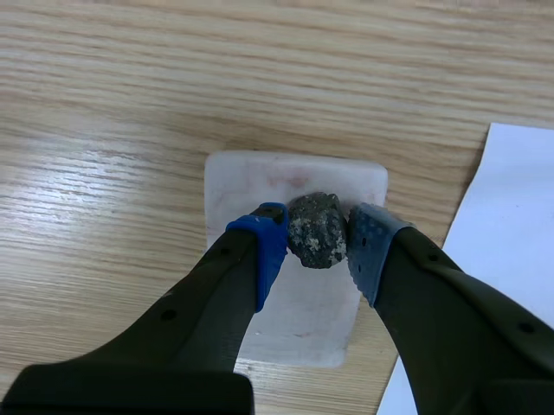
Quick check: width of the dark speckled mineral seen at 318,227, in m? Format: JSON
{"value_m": 0.022}
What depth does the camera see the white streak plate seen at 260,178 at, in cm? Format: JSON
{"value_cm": 12.1}
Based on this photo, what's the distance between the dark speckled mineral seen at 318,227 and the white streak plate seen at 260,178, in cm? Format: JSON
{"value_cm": 2.8}
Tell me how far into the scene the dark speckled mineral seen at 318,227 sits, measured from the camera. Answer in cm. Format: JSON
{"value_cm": 12.7}
